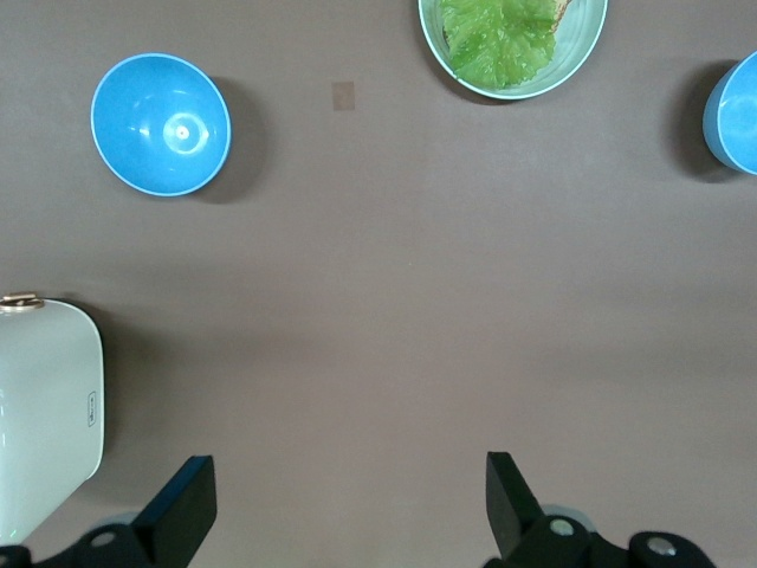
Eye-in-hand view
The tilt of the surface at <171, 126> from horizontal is 6 degrees.
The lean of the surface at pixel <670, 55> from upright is 90 degrees.
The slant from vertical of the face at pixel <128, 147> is 36 degrees.
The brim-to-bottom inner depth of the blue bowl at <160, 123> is 1.8 inches.
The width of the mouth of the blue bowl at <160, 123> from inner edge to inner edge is 4.9 inches.
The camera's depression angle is 79 degrees.
